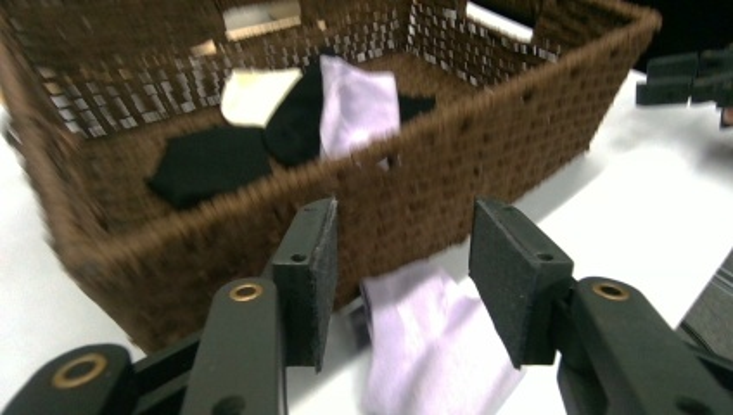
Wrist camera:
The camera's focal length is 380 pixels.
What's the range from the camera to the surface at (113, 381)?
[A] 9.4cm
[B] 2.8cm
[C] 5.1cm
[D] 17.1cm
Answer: C
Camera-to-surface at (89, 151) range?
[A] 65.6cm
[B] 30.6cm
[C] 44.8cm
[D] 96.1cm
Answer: B
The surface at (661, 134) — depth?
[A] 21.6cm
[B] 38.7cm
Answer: B
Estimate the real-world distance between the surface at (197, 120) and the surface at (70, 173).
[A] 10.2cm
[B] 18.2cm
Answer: B
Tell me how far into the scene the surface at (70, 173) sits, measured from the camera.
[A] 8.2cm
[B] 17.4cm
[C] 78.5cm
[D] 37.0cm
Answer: B
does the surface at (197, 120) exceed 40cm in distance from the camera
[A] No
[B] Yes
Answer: A
